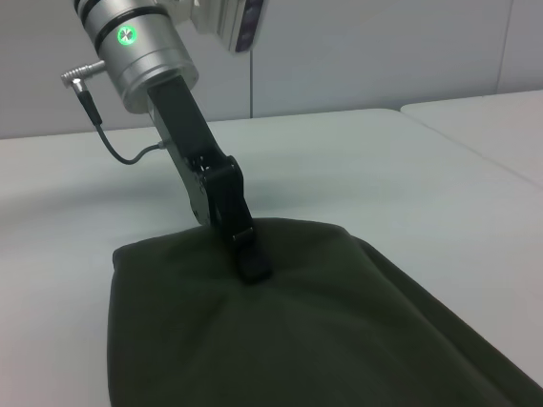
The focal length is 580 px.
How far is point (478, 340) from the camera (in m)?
0.344
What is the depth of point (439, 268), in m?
0.430
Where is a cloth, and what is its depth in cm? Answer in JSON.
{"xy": [336, 345], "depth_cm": 34.0}
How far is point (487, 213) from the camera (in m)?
0.514
